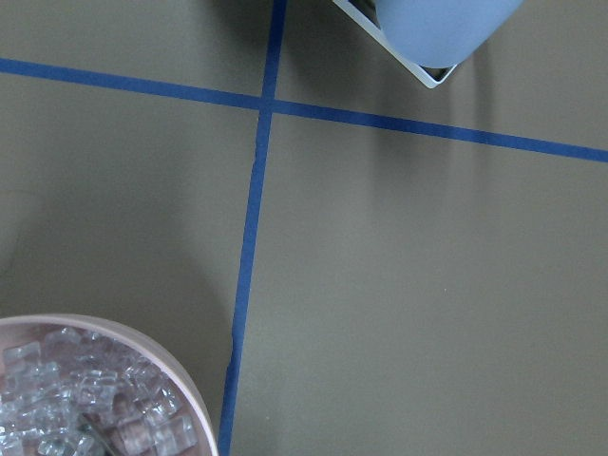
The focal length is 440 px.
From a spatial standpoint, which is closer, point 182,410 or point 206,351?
point 182,410

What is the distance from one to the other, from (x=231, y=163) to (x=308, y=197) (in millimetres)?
65

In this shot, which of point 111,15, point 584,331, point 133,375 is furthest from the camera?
point 584,331

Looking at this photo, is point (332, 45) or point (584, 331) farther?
point (584, 331)

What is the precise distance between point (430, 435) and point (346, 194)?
21.3 centimetres

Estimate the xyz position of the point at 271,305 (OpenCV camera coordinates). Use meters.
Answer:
(-0.027, 0.062, 0.347)

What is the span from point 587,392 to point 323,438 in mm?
233

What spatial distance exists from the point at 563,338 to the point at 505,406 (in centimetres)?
7.6

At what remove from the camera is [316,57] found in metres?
0.341

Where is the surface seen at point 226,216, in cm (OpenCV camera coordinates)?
(-6.1, -0.8, 34.0)

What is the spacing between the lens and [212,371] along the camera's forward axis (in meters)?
0.344

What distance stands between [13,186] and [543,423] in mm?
467

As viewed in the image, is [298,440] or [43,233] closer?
[43,233]

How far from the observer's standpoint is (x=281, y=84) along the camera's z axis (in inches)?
13.35

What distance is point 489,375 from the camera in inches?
14.52

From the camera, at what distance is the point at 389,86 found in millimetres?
348

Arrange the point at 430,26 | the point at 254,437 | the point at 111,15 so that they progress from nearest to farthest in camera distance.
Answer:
the point at 430,26
the point at 111,15
the point at 254,437

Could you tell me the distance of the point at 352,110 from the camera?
34.6 cm

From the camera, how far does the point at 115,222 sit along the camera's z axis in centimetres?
33.1

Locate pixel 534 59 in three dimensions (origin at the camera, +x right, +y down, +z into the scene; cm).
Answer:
(18.8, -13.7, 36.0)

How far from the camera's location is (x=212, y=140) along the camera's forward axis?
1.101ft

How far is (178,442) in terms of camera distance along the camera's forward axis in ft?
1.016

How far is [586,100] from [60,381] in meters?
0.457
